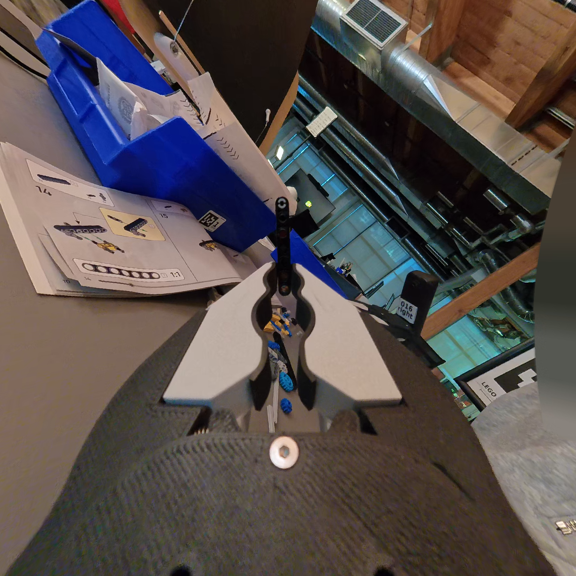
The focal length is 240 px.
The z-distance from the camera to pixel (521, 294) is 343.5 centimeters.
Pixel (238, 414) and pixel (223, 304) sit about 4.3 centimeters from each other.
The camera is separated from pixel (503, 202) by 255.9 centimeters.
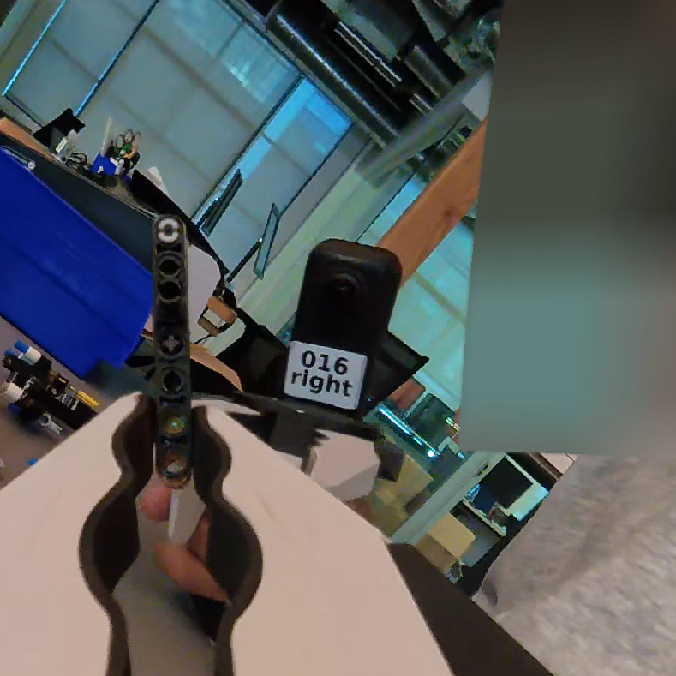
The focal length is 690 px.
The z-distance from the camera to pixel (397, 550) is 9.4 centimeters.
Pixel (218, 534) and pixel (394, 581) sit about 3.0 centimeters from each other.
The camera is separated from pixel (457, 206) by 312.7 centimeters.
